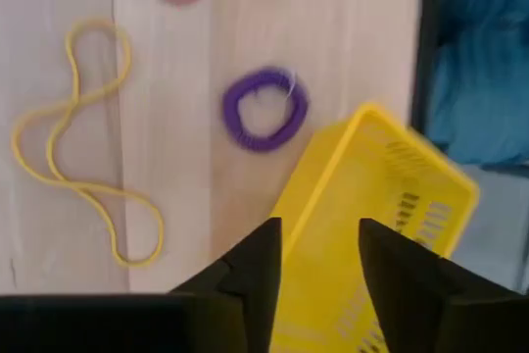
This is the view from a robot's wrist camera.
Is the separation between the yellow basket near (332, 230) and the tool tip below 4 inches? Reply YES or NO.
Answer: NO.
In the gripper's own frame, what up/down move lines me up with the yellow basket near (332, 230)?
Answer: Down 2.3 inches.
